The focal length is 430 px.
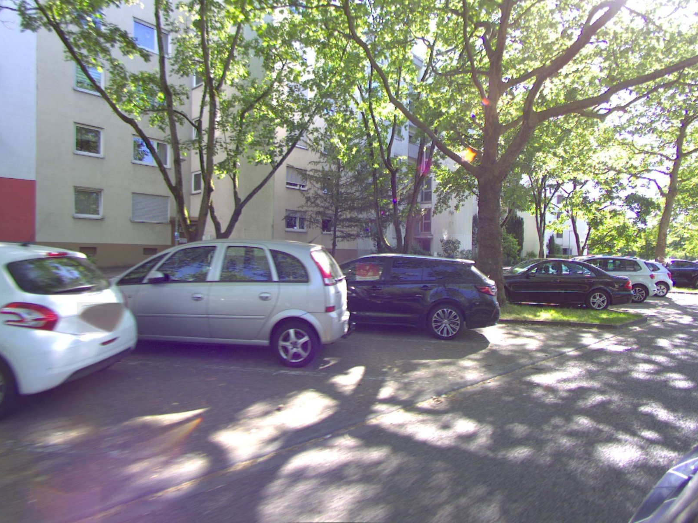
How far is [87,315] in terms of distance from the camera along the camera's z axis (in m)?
4.12

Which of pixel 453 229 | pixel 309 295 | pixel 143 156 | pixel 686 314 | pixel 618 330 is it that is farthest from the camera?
pixel 453 229

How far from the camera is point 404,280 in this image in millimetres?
7753

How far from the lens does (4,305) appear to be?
140 inches

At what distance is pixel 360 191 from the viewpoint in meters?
26.9

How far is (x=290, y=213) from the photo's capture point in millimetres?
26088

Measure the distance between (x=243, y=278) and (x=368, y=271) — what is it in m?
2.59

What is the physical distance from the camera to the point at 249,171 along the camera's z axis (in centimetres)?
2097

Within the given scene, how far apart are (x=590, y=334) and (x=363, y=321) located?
4.48 m

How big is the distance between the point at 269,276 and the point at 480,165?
23.8ft

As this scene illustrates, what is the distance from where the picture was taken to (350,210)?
28.6 meters

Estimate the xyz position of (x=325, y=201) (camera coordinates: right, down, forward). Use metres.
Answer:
(-1.71, -4.16, 30.77)

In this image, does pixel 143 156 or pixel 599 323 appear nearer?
pixel 599 323

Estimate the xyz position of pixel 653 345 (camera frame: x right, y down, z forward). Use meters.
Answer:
(5.39, 1.44, 7.87)

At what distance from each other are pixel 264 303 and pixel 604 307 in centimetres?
1075

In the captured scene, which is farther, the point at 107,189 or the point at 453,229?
the point at 453,229

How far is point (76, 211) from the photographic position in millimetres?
19300

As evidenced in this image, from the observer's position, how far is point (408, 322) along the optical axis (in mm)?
7775

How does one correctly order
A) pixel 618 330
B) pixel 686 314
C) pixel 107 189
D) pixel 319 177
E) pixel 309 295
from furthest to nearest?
pixel 319 177 → pixel 107 189 → pixel 686 314 → pixel 618 330 → pixel 309 295

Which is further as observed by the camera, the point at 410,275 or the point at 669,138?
the point at 669,138

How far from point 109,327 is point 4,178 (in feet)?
57.3

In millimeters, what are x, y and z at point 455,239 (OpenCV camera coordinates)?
(9298, -1862, 38082)

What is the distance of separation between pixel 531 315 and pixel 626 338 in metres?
1.86
